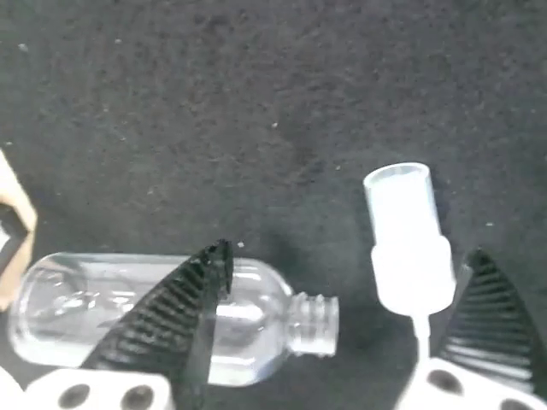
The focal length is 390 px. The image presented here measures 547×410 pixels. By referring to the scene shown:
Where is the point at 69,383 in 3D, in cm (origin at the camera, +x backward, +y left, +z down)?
(-7.5, 3.8, 3.5)

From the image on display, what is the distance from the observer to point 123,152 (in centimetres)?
13.4

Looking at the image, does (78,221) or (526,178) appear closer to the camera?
(526,178)

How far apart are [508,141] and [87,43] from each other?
0.416ft

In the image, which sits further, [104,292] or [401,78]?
[104,292]

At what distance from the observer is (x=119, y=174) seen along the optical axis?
139 millimetres

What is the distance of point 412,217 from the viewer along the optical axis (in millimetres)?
118

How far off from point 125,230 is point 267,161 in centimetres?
6.4

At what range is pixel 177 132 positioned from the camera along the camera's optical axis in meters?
0.127

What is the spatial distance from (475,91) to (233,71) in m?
0.067

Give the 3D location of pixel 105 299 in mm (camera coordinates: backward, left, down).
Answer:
(-148, 62, 38)

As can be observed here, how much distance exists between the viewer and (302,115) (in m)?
0.117

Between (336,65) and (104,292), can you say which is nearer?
(336,65)

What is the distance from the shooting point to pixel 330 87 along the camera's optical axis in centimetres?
11.2

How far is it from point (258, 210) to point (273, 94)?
0.132 ft

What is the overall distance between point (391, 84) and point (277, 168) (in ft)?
0.139

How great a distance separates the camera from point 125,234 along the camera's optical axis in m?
0.151

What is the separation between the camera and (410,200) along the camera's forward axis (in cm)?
11.7

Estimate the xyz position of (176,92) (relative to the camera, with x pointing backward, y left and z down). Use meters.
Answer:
(-0.120, 0.028, -0.033)

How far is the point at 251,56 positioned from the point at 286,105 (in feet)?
0.056

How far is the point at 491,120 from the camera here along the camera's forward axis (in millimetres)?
108
